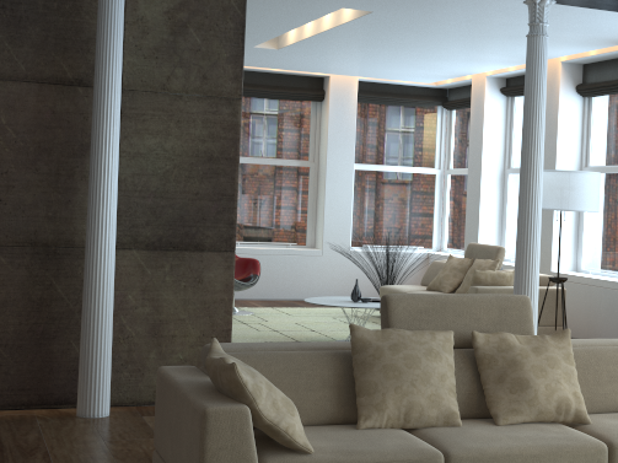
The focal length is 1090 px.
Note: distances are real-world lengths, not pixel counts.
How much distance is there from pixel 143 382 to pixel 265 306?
21.3 feet

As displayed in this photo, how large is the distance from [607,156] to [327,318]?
3591 millimetres

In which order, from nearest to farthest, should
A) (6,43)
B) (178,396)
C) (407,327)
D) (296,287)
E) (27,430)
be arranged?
(178,396)
(407,327)
(27,430)
(6,43)
(296,287)

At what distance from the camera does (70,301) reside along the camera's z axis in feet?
22.9

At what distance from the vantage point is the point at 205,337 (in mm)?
7246

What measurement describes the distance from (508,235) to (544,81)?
6114 millimetres

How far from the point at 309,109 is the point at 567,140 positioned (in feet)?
13.8

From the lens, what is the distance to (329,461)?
14.1 ft

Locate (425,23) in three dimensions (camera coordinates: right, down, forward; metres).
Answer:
(1.05, -1.88, 9.79)

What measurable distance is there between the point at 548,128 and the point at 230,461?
8612 mm

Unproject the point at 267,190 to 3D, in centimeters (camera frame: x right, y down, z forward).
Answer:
(-55, -54, 1469)

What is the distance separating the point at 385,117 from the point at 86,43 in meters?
8.60

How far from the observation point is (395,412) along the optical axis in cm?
476

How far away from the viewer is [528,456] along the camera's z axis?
14.9ft

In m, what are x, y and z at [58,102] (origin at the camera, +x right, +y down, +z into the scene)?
(-1.53, -0.80, 6.90)

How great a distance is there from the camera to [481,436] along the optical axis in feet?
15.2

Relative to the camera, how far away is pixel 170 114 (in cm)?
711

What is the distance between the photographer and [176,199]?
7.15 m

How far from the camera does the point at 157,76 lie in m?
7.08

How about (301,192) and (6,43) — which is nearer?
(6,43)

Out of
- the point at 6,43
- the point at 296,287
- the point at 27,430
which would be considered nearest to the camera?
the point at 27,430

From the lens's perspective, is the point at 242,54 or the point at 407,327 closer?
the point at 407,327

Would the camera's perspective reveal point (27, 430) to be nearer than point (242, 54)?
Yes
